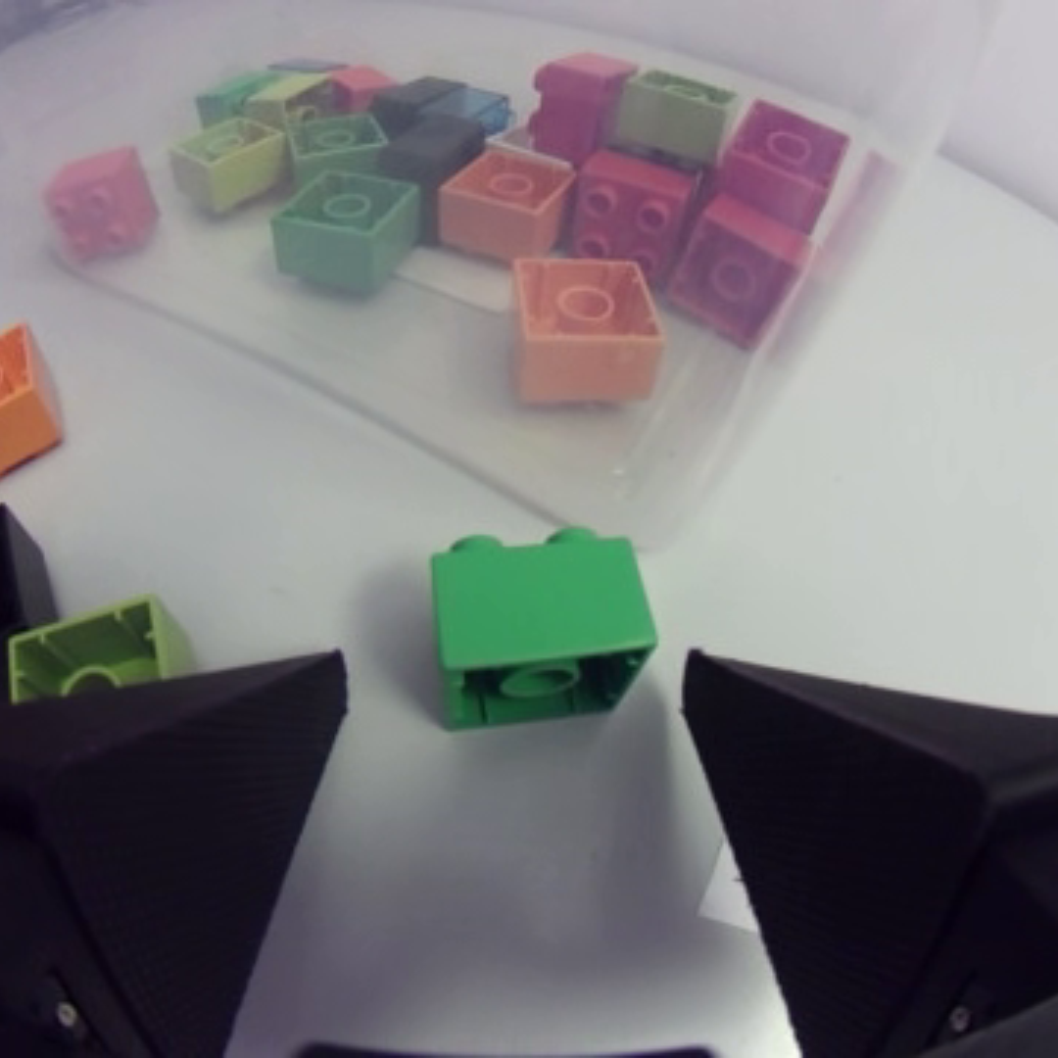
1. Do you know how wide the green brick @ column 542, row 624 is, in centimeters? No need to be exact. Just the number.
3
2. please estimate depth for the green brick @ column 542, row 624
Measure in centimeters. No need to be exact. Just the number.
9
